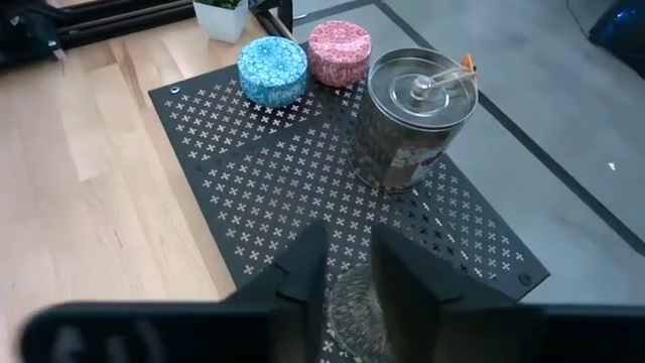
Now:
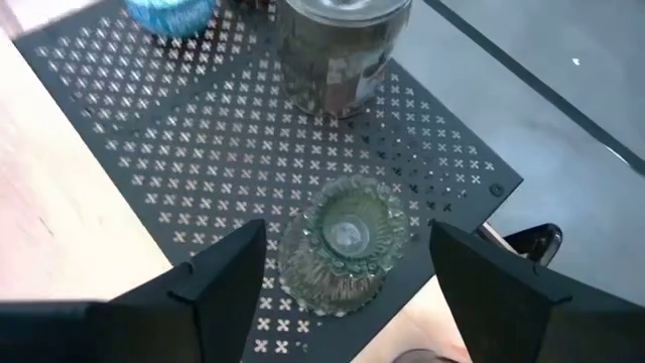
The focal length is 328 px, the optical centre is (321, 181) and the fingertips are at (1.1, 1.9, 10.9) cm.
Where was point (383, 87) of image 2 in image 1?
[432, 172]
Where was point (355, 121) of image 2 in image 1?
[404, 197]
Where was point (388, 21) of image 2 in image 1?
[449, 130]
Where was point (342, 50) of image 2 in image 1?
[410, 145]
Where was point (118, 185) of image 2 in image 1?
[199, 200]
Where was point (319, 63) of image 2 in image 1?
[389, 150]
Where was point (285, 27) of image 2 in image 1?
[365, 118]
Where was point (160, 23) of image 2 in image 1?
[263, 97]
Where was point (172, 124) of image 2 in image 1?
[248, 160]
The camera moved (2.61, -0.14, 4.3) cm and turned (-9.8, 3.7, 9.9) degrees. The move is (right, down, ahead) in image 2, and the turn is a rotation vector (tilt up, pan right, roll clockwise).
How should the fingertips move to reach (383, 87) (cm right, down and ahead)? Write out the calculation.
In image 1: (432, 172)
Lens distortion: small
Without the rotation = (432, 172) rotated by (9.8, -3.7, -9.9) degrees = (403, 99)
Disparity in x = 403 − 383 = 20 px
Pixels from centre = 403 − 321 = 82 px
Depth = (focal length × move right − pixels from centre × move ahead) ÷ disparity = (328 × 2.61 − 82 × 4.3) ÷ 20 = (856.08 − 352.6) ÷ 20 = 503.48 ÷ 20 = 25.2 cm
Right of the camera = (x − centre x) × depth ÷ focal length = (383 − 321) × 25.2 ÷ 328 = 4.8 cm
Down from the camera = (y − centre y) × depth ÷ focal length = (87 − 181) × 25.2 ÷ 328 = -7.2 cm
Offset = (right, down, depth) − fingertips = (4.8, -7.2, 25.2) − (1.1, 1.9, 10.9) = (3.7, -9.1, 14.3) cm
Between the fingers? no
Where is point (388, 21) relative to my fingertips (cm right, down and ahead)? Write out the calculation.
In image 1: (449, 130)
Lens distortion: small
Without the rotation = (449, 130) rotated by (9.8, -3.7, -9.9) degrees = (415, 52)
Disparity in y = 52 − 21 = 31 px
Pixels from centre = 52 − 181 = -129 px
Depth = (focal length × move down − pixels from centre × move ahead) ÷ disparity = (328 × (-0.14) − (-129) × 4.3) ÷ 31 = (-45.92 − (-554.7)) ÷ 31 = 508.78 ÷ 31 = 16.4 cm
Right of the camera = (x − centre x) × depth ÷ focal length = (388 − 321) × 16.4 ÷ 328 = 3.3 cm
Down from the camera = (y − centre y) × depth ÷ focal length = (21 − 181) × 16.4 ÷ 328 = -8.0 cm
Offset = (right, down, depth) − fingertips = (3.3, -8.0, 16.4) − (1.1, 1.9, 10.9) = (2.2, -9.9, 5.5) cm
Between the fingers? no
